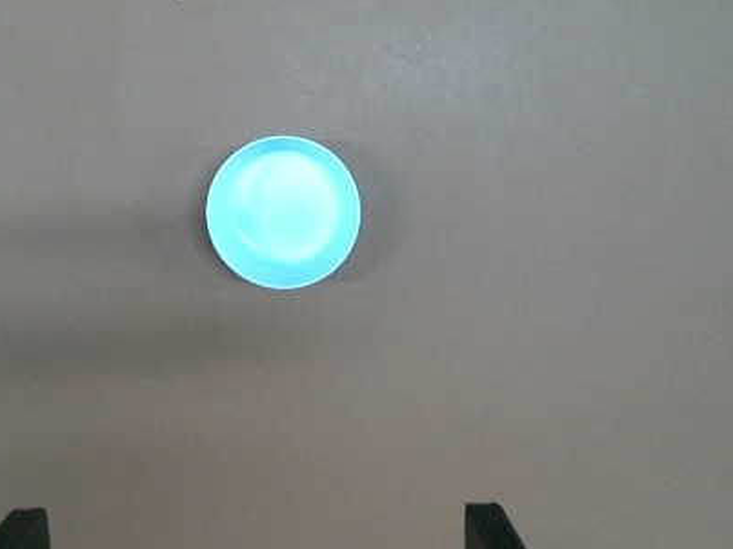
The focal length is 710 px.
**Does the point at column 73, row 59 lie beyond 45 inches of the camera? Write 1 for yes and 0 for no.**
0

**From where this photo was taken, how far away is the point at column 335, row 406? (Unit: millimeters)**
628 millimeters

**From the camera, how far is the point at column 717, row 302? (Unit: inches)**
25.0 inches

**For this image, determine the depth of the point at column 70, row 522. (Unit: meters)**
0.629 meters

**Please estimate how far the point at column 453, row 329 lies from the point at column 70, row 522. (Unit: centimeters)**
39.2 centimeters

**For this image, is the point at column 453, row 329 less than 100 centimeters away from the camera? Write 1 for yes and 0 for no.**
1

